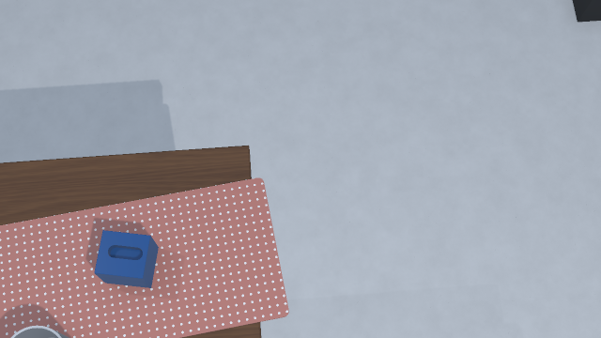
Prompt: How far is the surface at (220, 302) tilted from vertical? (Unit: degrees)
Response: 90

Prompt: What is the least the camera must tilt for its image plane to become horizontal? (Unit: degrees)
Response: 20

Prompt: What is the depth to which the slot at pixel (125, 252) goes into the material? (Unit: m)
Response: 0.014

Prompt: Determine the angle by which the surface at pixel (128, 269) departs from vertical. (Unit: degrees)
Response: 90

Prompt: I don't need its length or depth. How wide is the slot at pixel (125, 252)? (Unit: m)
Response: 0.017

